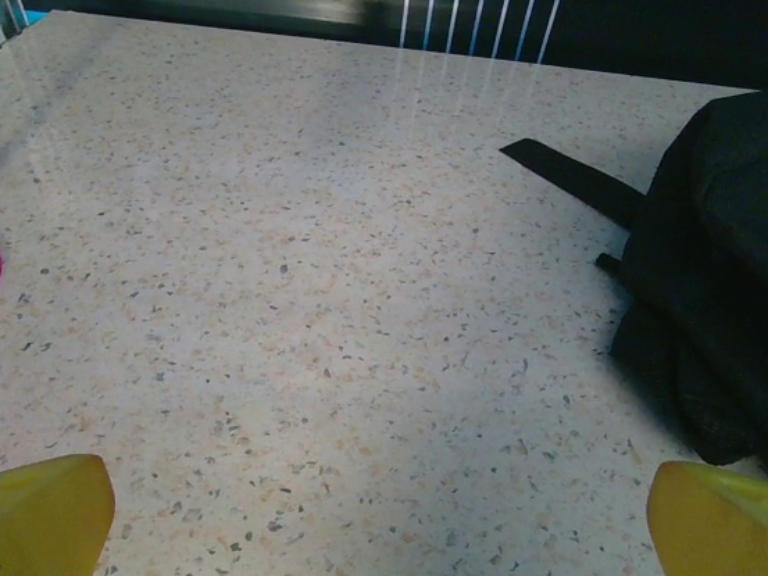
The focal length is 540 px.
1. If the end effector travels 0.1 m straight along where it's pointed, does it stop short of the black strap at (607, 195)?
Yes
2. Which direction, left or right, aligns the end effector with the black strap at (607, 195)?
Right
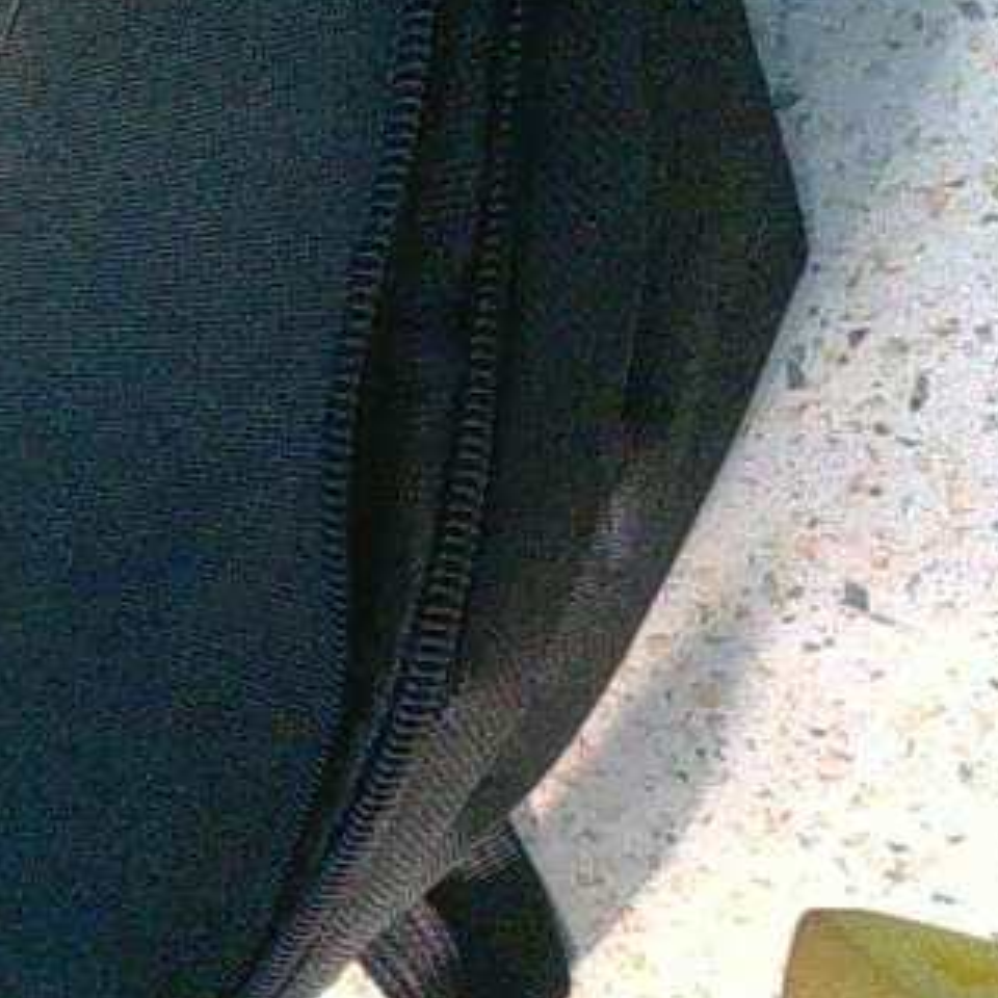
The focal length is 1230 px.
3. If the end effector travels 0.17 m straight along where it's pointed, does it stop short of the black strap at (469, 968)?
No
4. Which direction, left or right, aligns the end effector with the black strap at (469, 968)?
Right
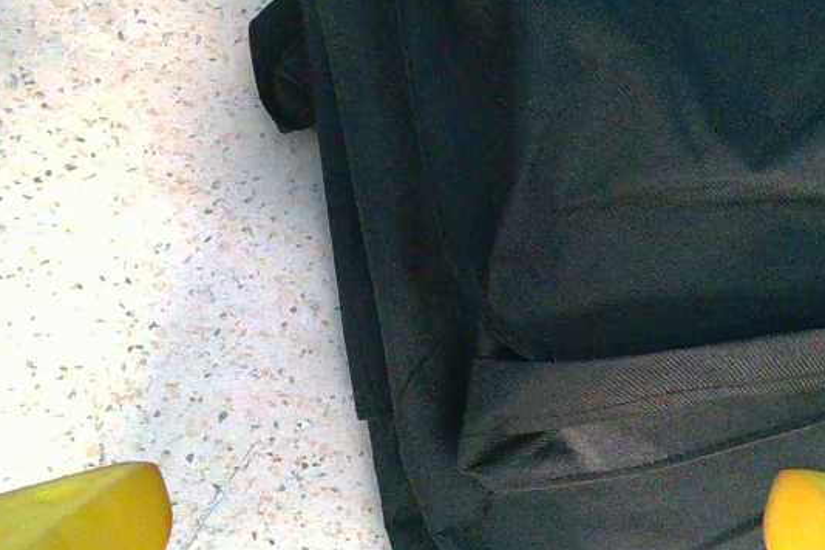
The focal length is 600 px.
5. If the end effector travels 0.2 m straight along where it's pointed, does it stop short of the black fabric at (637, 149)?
No
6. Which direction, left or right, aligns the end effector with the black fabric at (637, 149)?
Right
